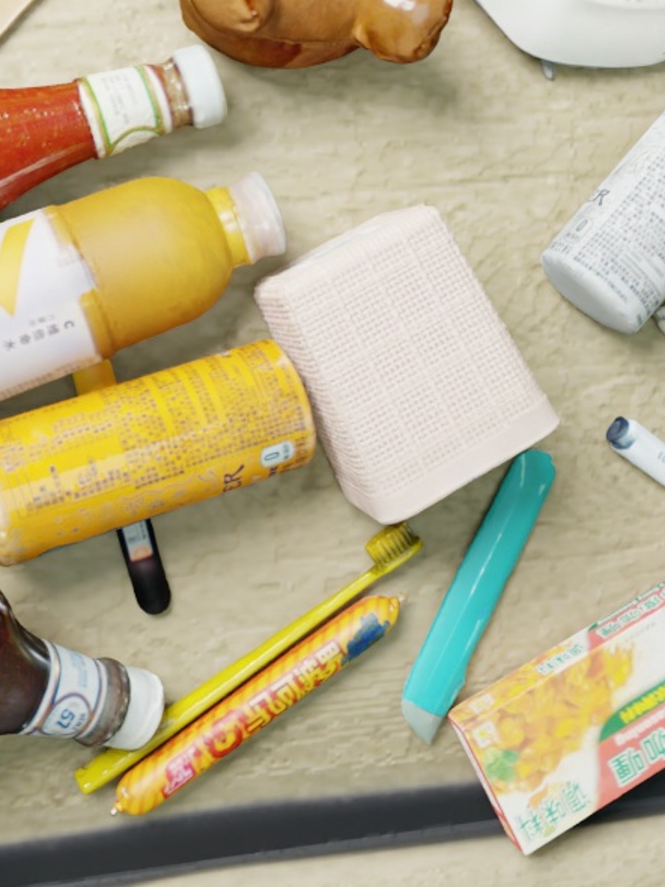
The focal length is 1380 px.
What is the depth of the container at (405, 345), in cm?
60.6
